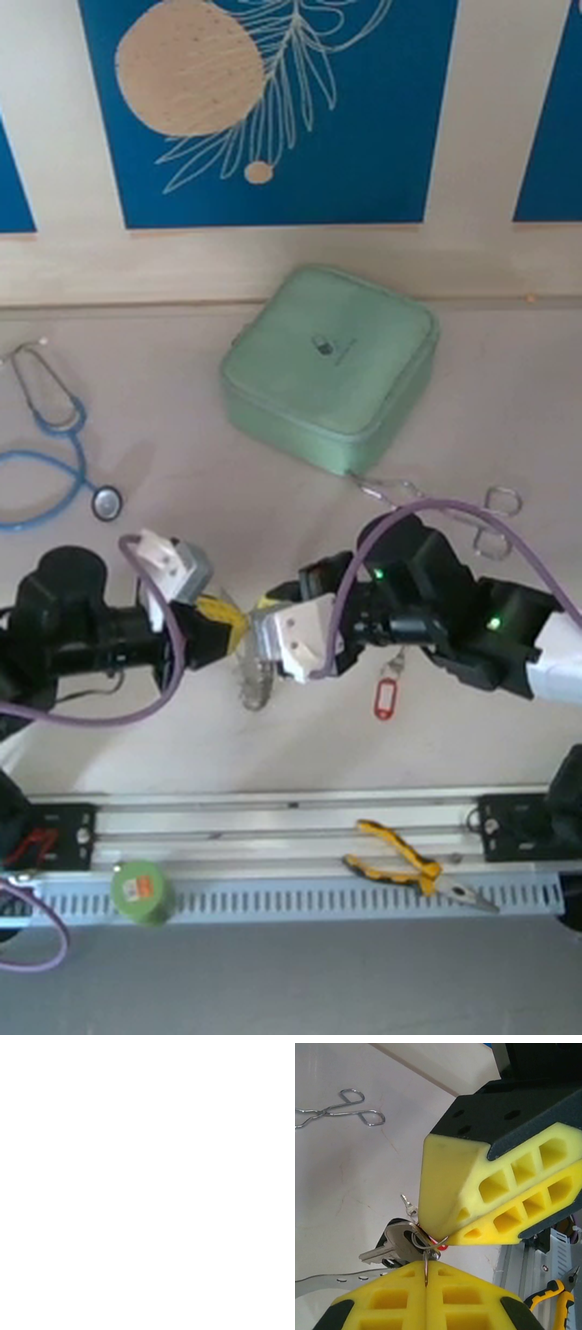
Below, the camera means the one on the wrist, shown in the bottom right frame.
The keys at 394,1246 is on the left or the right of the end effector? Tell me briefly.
Measured against the claw, the keys at 394,1246 lies left.
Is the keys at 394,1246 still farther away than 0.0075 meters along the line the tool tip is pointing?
Yes.
